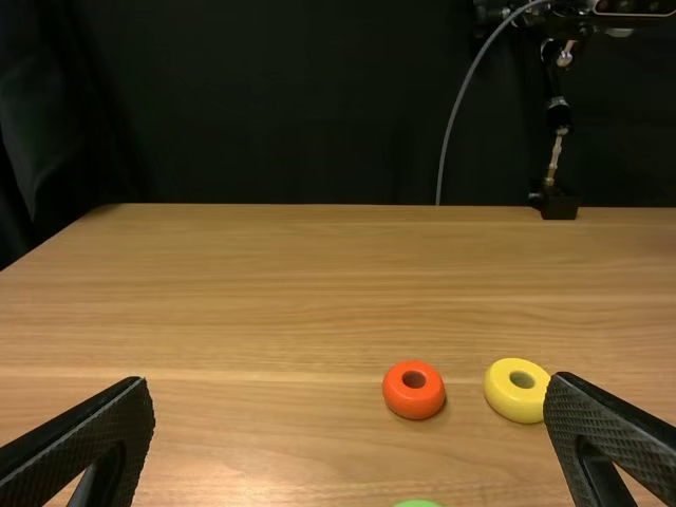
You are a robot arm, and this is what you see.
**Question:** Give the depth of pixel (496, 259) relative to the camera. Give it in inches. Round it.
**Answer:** 19

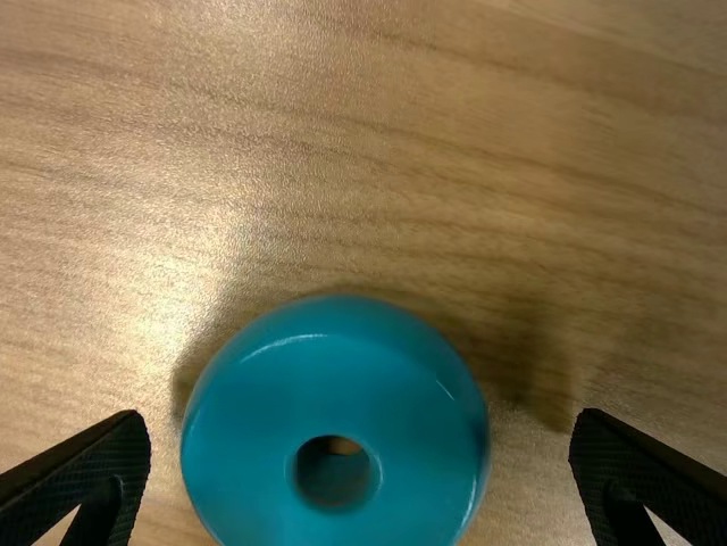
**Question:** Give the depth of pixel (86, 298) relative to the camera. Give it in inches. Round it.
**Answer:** 4

